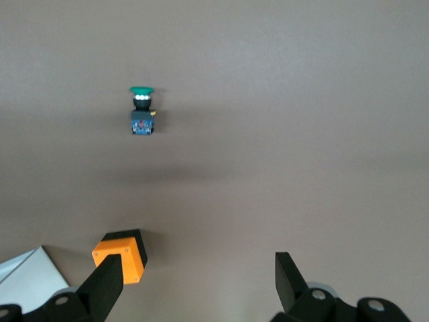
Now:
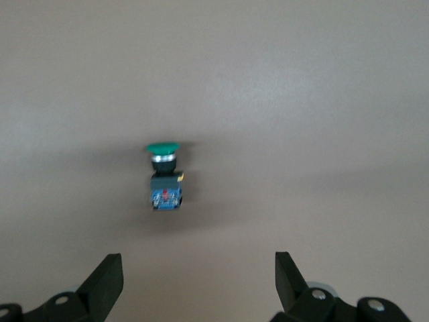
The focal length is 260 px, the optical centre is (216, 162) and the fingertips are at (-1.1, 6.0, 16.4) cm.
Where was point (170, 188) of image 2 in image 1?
[145, 120]
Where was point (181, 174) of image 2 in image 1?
[154, 111]
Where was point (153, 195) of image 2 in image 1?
[132, 123]
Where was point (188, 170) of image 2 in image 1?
[160, 109]
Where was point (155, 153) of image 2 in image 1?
[136, 93]
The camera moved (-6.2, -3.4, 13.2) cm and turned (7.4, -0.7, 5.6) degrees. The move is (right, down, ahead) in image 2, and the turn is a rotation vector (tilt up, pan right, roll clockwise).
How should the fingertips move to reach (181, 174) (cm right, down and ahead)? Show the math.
In image 1: (154, 111)
Lens distortion: small
Without the rotation = (154, 111) rotated by (-7.4, 0.7, -5.6) degrees = (155, 151)
Parallax in x = 155 - 181 = -26 px
Pixels from centre = 155 - 216 = -61 px
Depth = (focal length * move right - pixels from centre * move ahead) / parallax = (260 * (-6.2) - (-61) * 13.2) / (-26) = (-1612 - (-805.2)) / (-26) = -806.8 / (-26) = 31.0 cm
Right of the camera = (x - centre x) * depth / focal length = (181 - 216) * 31.0 / 260 = -4.2 cm
Down from the camera = (y - centre y) * depth / focal length = (174 - 162) * 31.0 / 260 = 1.4 cm
From the fingertips = (right, down, depth) - fingertips = (-4.2, 1.4, 31.0) - (-1.1, 6.0, 16.4) = (-3.1, -4.6, 14.6) cm
Between the fingers? no
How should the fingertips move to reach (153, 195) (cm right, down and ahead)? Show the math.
In image 1: (132, 123)
Lens distortion: small
Without the rotation = (132, 123) rotated by (-7.4, 0.7, -5.6) degrees = (134, 165)
Parallax in y = 165 - 195 = -30 px
Pixels from centre = 165 - 162 = 3 px
Depth = (focal length * move down - pixels from centre * move ahead) / parallax = (260 * (-3.4) - 3 * 13.2) / (-30) = (-884 - 39.6) / (-30) = -923.6 / (-30) = 30.8 cm
Right of the camera = (x - centre x) * depth / focal length = (153 - 216) * 30.8 / 260 = -7.5 cm
Down from the camera = (y - centre y) * depth / focal length = (195 - 162) * 30.8 / 260 = 3.9 cm
From the fingertips = (right, down, depth) - fingertips = (-7.5, 3.9, 30.8) - (-1.1, 6.0, 16.4) = (-6.4, -2.1, 14.4) cm
Between the fingers? no
